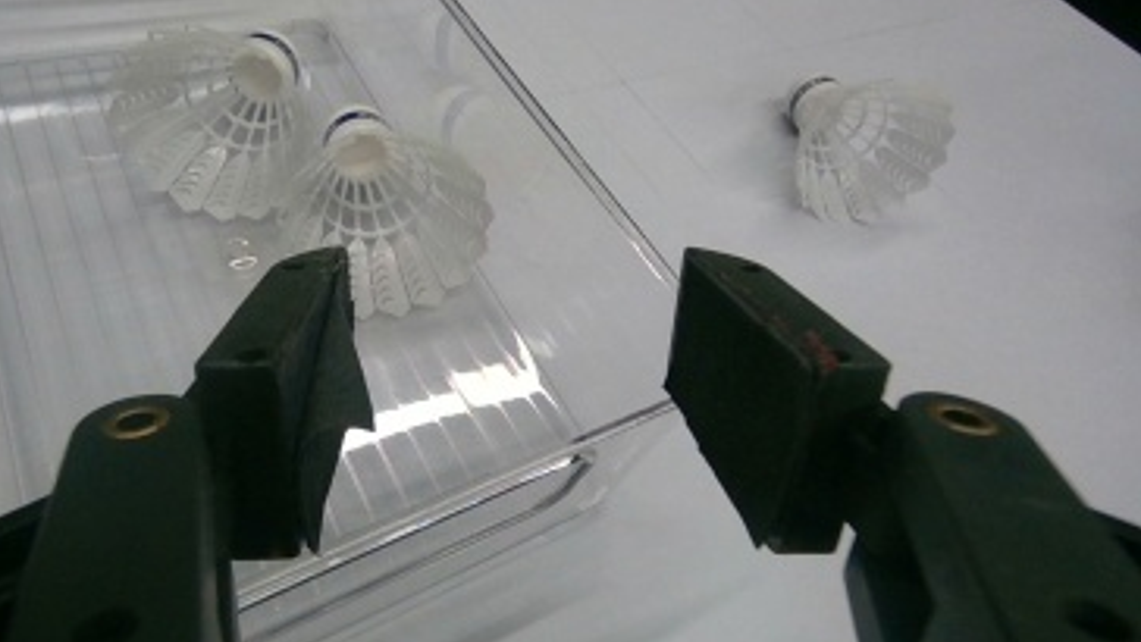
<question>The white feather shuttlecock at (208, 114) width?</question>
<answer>That'd be about 2.8 inches.</answer>
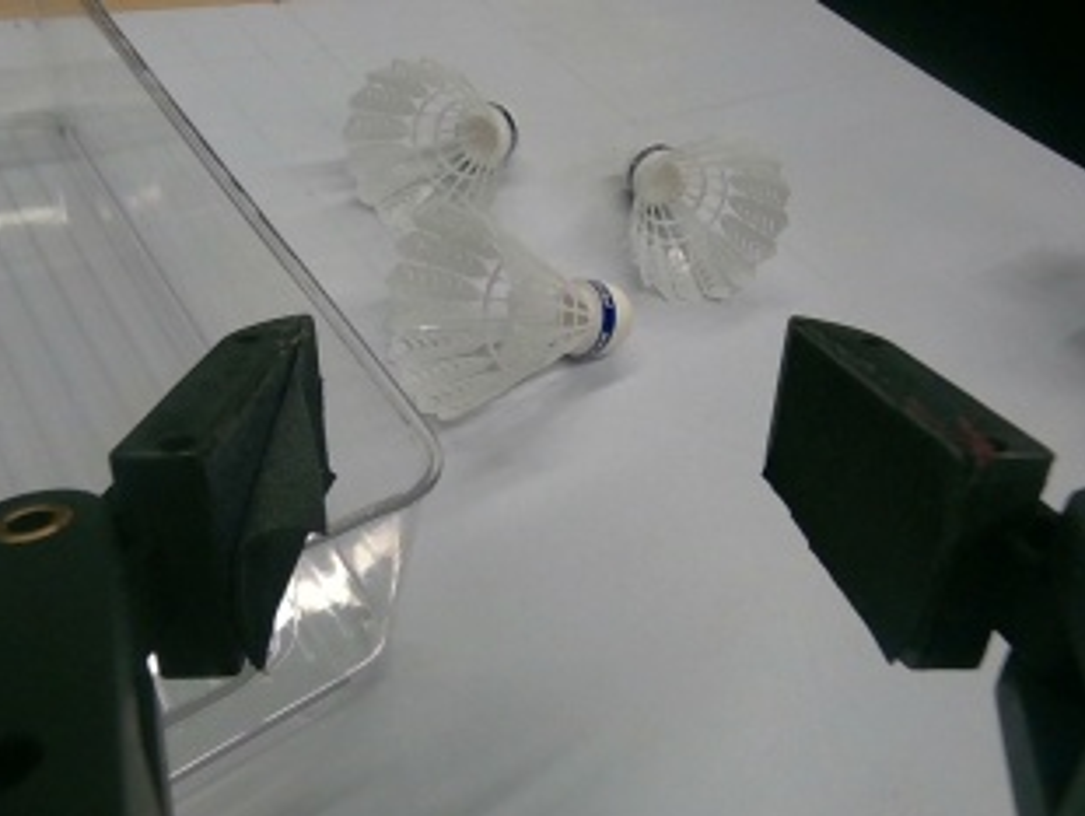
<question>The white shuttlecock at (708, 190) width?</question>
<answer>That'd be about 2.3 inches.</answer>
